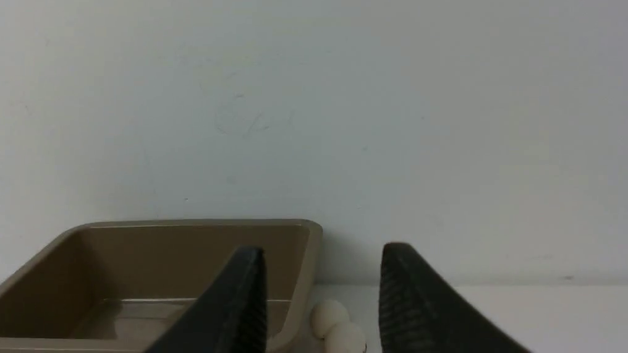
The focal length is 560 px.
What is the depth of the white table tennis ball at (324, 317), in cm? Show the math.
True span ≈ 3.8 cm
Opposite edges: (311, 327), (342, 305)
Apparent span = √((342 - 311)² + (327 - 305)²) = 38 px
Distance = focal length · true span / apparent span = 560 · 3.8 / 38 = 56.0 cm
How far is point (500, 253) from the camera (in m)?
0.636
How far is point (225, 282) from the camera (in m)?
0.098
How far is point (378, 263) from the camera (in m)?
0.660
